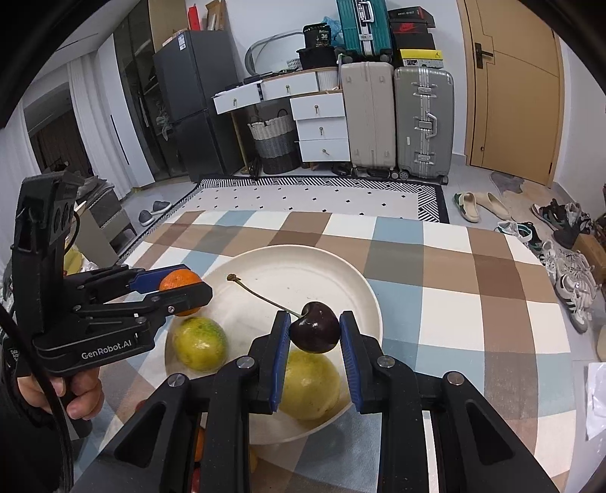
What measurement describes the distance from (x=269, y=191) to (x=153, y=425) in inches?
59.90

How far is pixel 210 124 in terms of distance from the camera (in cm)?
147.4

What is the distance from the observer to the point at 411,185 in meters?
1.268

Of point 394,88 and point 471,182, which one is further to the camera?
point 471,182

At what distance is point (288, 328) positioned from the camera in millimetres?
114

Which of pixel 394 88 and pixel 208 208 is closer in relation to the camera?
pixel 394 88

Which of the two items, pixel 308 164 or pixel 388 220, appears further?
pixel 308 164

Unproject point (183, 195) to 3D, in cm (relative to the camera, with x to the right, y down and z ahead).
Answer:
(-118.4, -61.6, 180.6)

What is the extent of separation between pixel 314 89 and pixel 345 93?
7.74 inches

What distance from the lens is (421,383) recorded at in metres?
0.069

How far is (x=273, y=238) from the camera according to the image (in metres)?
0.313

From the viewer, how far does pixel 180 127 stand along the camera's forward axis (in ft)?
5.157

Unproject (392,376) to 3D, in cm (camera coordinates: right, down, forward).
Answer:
(2.7, 3.9, 7.0)

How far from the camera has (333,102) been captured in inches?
45.39

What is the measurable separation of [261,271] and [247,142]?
6.048 ft

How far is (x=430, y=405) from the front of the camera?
63 millimetres

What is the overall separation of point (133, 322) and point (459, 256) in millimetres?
308
